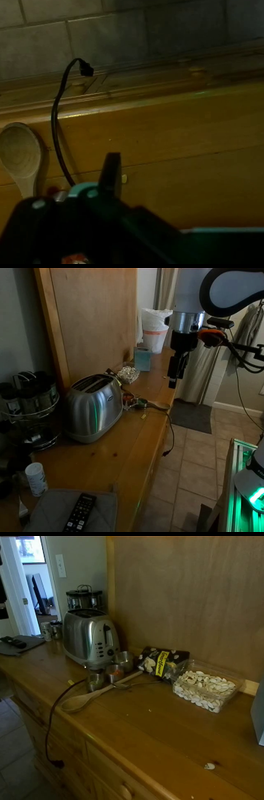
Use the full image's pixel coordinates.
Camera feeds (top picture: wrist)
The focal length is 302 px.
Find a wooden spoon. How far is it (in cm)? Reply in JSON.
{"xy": [19, 152], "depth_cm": 39.0}
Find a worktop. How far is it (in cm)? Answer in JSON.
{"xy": [210, 127], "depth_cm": 39.5}
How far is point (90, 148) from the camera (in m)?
0.397
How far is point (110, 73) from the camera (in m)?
0.614
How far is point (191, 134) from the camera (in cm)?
39.7
